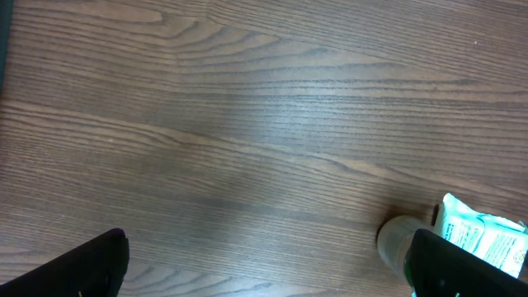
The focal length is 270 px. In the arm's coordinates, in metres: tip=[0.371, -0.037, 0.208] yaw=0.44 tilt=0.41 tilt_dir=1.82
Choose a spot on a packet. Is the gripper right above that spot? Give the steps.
Packet: pixel (487, 234)
Spot straight below the gripper: (248, 167)
Offset right in the image ≈ 0.280 m
Offset up in the image ≈ -0.075 m
Image right, in the arm's axes = (cos(yaw), sin(yaw)) = (cos(0.44), sin(0.44)) = (0.905, 0.426)
Image up, in the arm's axes = (-sin(yaw), cos(yaw)) = (-0.426, 0.905)
Move = offset right × image right + offset up × image up = 0.280 × (0.905, 0.426) + (-0.075) × (-0.426, 0.905) = (0.285, 0.051) m
New position = tip + move = (0.371, -0.037) + (0.285, 0.051) = (0.656, 0.014) m
Length of the move = √(0.285² + 0.051²) = 0.290 m
Lined up (within 0.02 m)? 0.290 ≥ 0.02, so no
